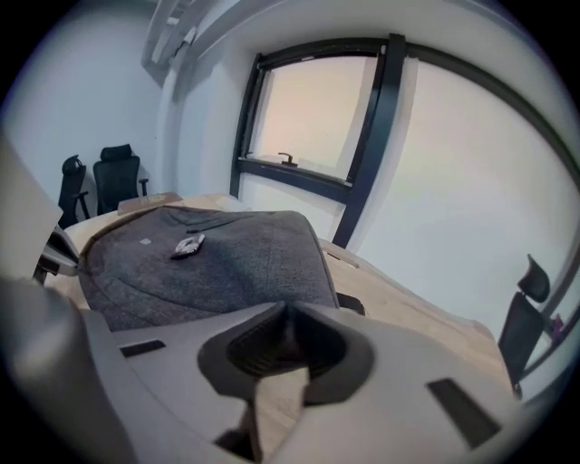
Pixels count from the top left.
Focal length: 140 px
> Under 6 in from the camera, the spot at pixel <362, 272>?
Nope.
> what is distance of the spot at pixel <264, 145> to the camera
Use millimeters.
847 mm.
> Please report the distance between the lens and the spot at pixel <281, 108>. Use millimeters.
678 mm.
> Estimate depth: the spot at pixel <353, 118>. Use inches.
20 in.
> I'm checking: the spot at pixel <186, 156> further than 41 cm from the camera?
Yep.
